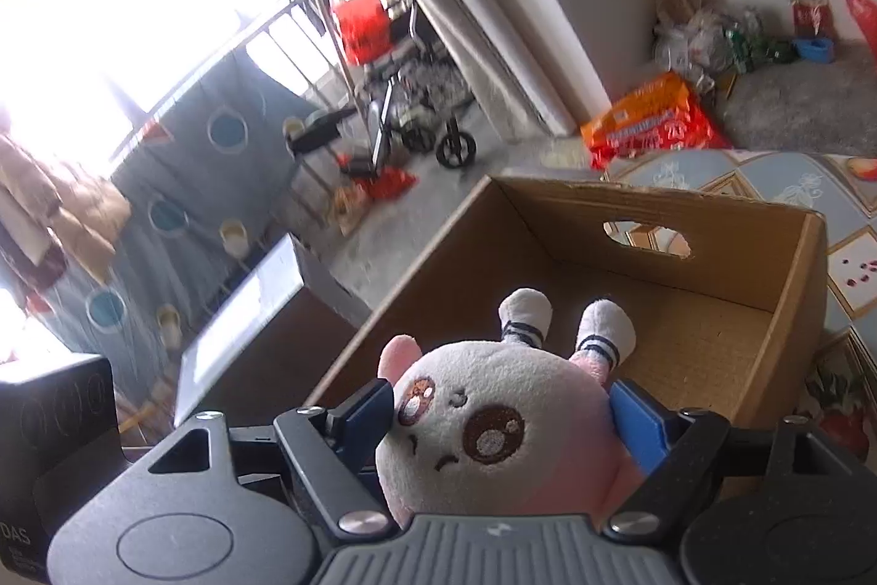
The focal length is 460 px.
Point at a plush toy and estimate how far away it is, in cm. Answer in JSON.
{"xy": [505, 428], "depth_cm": 11.5}
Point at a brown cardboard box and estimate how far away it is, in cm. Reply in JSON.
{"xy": [727, 322], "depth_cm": 36.3}
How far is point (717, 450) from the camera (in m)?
0.075
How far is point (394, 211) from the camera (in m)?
1.956
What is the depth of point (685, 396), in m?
0.348
